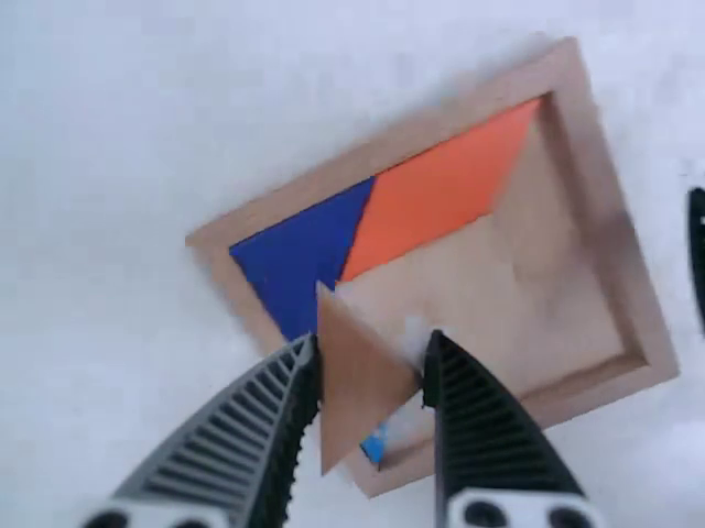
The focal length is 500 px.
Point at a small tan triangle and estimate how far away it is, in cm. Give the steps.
Location: (368, 382)
Opposite edges: (323, 378), (417, 375)
Size in pixels = sqrt((417 - 323)^2 + (378 - 375)^2) = 94 px
Physical size: about 2.4 cm
Depth = focal length * physical size / size in pixels = 500 * 2.4 / 94 = 12.8 cm
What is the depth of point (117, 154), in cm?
15.3
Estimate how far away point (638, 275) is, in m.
0.156
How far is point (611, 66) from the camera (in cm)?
13.7
